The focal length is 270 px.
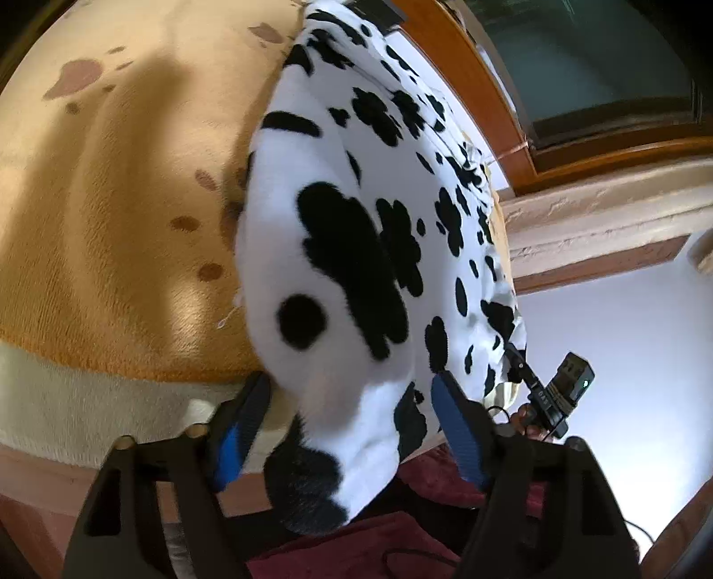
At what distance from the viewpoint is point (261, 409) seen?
0.101 meters

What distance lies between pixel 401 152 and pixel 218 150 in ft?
0.590

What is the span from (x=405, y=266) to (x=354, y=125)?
0.401ft

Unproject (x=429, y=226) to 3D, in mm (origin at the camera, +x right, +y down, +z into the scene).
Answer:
(74, -72, 243)

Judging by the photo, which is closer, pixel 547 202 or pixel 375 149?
pixel 375 149

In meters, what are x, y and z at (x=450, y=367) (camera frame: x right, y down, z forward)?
(0.088, 0.056, 0.223)

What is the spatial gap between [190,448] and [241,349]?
0.057 meters

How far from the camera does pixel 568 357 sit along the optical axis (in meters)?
0.346

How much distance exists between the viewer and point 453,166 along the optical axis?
377 mm

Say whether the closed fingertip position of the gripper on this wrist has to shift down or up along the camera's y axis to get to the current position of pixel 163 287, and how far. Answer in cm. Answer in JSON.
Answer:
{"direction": "up", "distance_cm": 4.1}

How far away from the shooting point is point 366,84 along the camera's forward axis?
22.3 cm

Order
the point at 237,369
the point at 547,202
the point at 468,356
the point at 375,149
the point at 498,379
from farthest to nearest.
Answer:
the point at 547,202 > the point at 498,379 > the point at 468,356 > the point at 375,149 > the point at 237,369

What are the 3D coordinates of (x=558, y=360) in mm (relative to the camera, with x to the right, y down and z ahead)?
(1566, 437, 1590)

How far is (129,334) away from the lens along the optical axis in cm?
8.0

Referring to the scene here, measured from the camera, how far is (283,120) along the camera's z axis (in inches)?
4.59

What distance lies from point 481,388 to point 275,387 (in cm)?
25.1

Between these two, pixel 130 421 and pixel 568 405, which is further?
pixel 568 405

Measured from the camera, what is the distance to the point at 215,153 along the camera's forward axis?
0.379ft

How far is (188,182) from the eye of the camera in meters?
0.105

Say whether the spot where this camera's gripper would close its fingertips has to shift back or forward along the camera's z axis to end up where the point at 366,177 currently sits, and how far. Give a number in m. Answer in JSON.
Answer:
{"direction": "forward", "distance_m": 0.051}

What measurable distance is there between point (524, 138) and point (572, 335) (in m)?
1.661

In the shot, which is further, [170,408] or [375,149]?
[375,149]

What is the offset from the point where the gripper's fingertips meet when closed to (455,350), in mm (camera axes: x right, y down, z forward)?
(97, 9, 107)

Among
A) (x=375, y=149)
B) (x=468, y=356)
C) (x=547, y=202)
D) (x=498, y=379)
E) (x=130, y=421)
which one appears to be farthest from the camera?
(x=547, y=202)

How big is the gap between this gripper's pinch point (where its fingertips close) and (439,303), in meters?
0.128

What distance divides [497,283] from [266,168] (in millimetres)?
396

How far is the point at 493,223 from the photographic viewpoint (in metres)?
0.559
